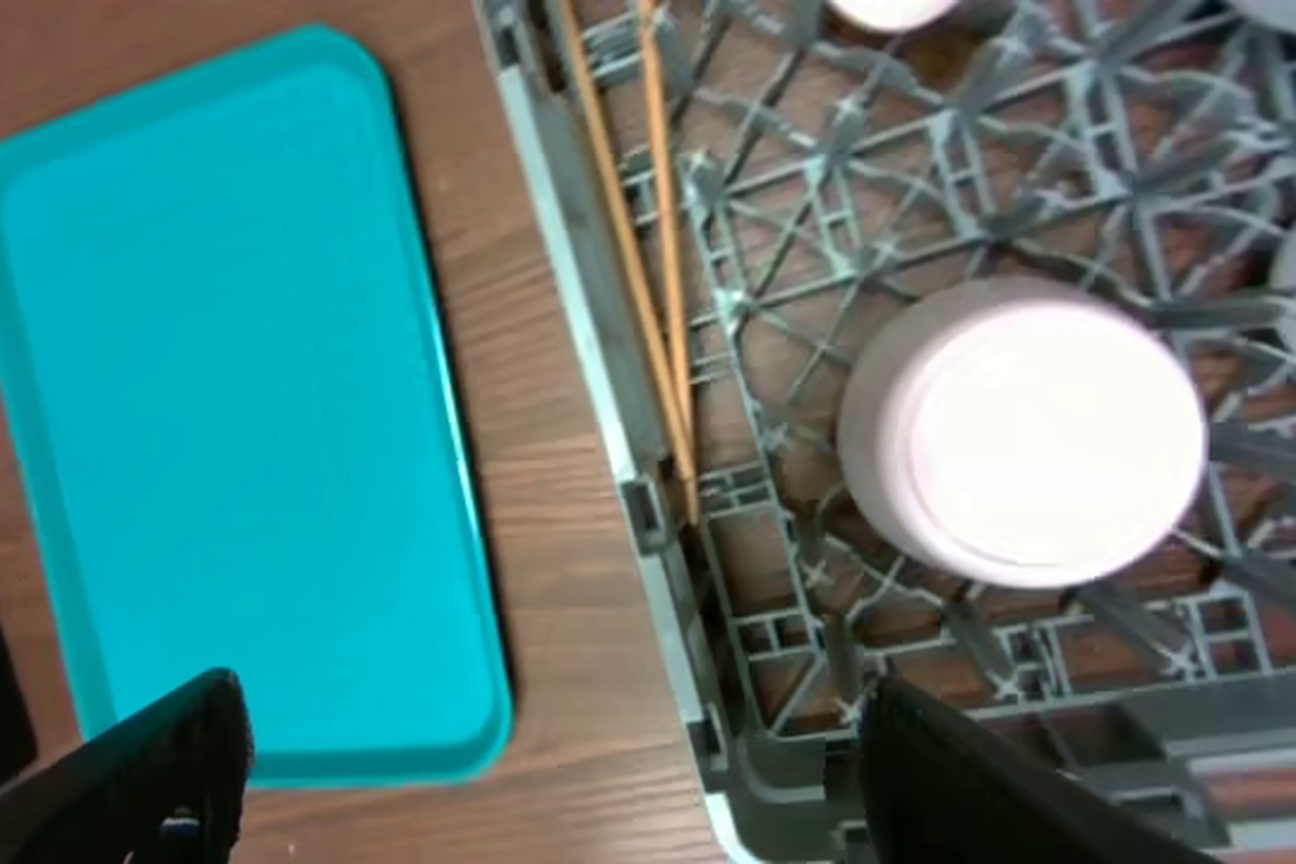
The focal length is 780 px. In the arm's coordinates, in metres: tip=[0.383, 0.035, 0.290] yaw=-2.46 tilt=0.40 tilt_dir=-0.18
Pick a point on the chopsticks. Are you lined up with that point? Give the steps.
Chopsticks: at (634, 265)
Spot straight below the gripper: (715, 430)
Error right in the image: about -0.036 m
Error up in the image: about 0.077 m
Image right, in the arm's axes = (cos(yaw), sin(yaw)) = (cos(-2.46), sin(-2.46)) = (-0.777, -0.630)
Image up, in the arm's axes = (-sin(yaw), cos(yaw)) = (0.630, -0.777)
Move = error right * image right + error up * image up = -0.036 * (-0.777, -0.630) + 0.077 * (0.630, -0.777) = (0.076, -0.037) m
Target = tip + move = (0.383, 0.035) + (0.076, -0.037) = (0.459, -0.002) m
Length of the move = sqrt(0.076^2 + (-0.037)^2) = 0.085 m
Lined up (within 0.02 m)? 0.085 >= 0.02, so no
